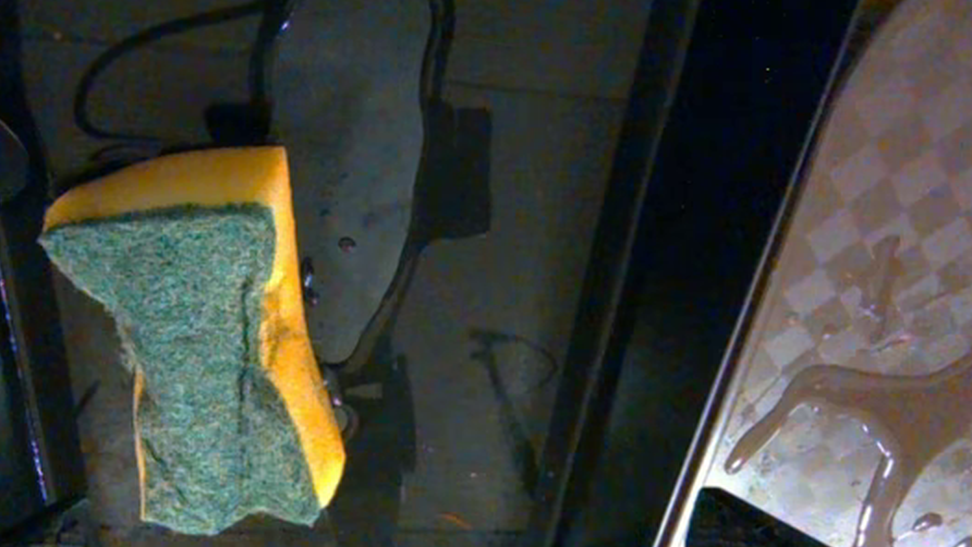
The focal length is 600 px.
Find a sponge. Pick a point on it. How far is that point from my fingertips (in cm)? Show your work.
Where the fingertips would meet: pixel (393, 526), depth ~ 9.5 cm
Sponge: pixel (206, 340), depth ~ 13.5 cm
Forward = object depth - fingertip depth = 13.5 - 9.5 = 4.0 cm
Right of the fingertips ~ -4.2 cm
Down from the fingertips ~ -2.8 cm
Total distance = sqrt(forward**2 + right**2 + down**2) = sqrt(4.0**2 + (-4.2)**2 + (-2.8)**2) = 6.4 cm
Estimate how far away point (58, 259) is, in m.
0.129
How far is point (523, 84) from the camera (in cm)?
14.7
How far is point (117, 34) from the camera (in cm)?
13.7
